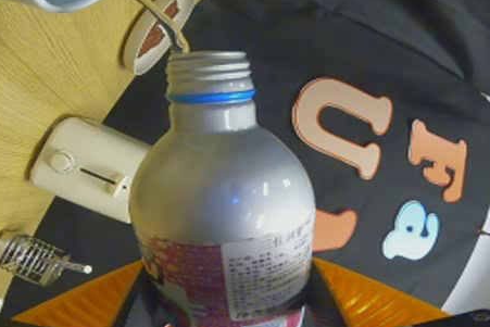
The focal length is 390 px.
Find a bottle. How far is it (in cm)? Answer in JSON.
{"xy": [224, 205], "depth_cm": 9.8}
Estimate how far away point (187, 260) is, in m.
0.103
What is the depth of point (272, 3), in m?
0.984
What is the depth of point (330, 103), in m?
0.937
